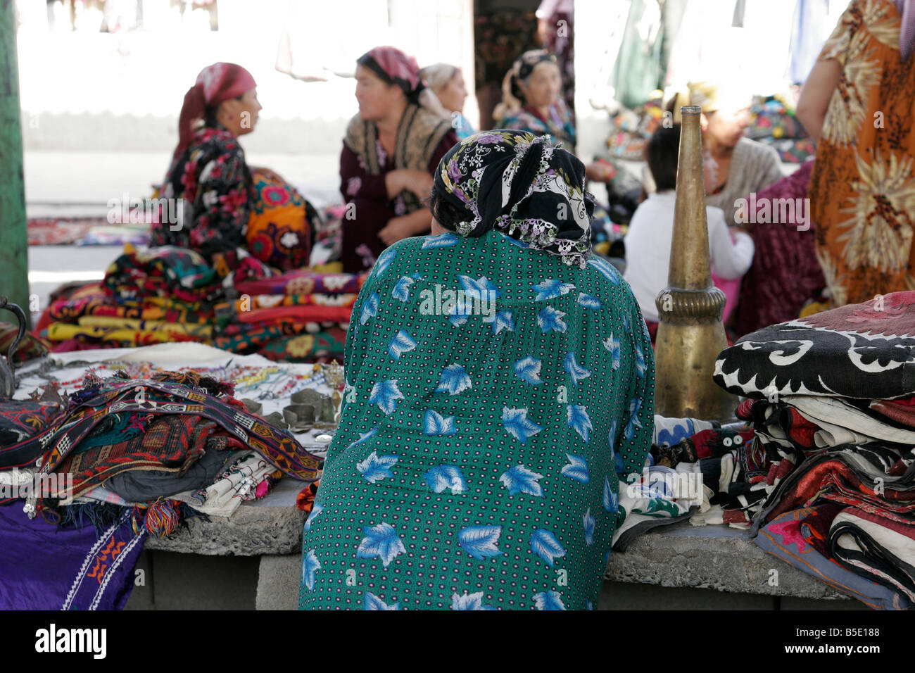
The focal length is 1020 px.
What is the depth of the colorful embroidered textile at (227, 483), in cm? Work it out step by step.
Edges: (169, 498), (281, 474)
True span ≈ 24.5 cm
Apparent span = √((281 - 169)² + (498 - 474)²) = 115 px
Depth = focal length · true span / apparent span = 1020 · 24.5 / 115 = 217.3 cm
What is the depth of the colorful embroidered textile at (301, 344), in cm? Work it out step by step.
Edges: (257, 350), (344, 350)
True span ≈ 35.3 cm
Apparent span = 344 - 257 = 87 px
Depth = focal length · true span / apparent span = 1020 · 35.3 / 87 = 413.9 cm
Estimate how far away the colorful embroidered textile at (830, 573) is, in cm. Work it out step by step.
Edges: (763, 526), (912, 605)
True span ≈ 31.7 cm
Apparent span = √((912 - 763)² + (605 - 526)²) = 169 px
Depth = focal length · true span / apparent span = 1020 · 31.7 / 169 = 191.3 cm
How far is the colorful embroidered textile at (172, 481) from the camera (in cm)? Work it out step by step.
Edges: (106, 488), (235, 452)
True span ≈ 28.1 cm
Apparent span = √((235 - 106)² + (488 - 452)²) = 134 px
Depth = focal length · true span / apparent span = 1020 · 28.1 / 134 = 213.9 cm
